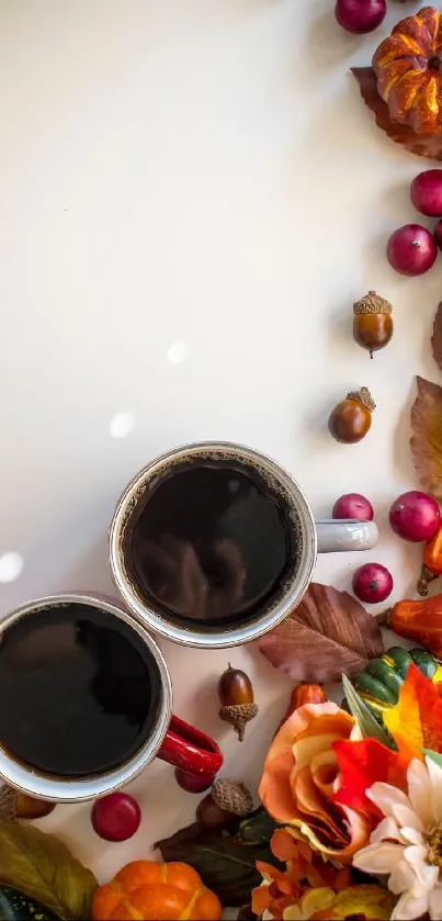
Operator: Quick question, how long is the orange rose (inches)? Leave out the unit.
Robot: 2.3
Operator: Hey, how wide's the black coffee in mug at <210, 541> (inches)? Leave out the unit.
Robot: 2.9
Operator: The acorn at <236, 699> — how long is it (inches)? Leave out the unit.
Robot: 1.4
Operator: Do you know how wide the white coffee mug at <290, 586> is (inches)? Leave out the unit.
Robot: 3.3
Operator: Tell me if the dried brown leaf at <324, 637> is wider than 3 in.
Robot: No
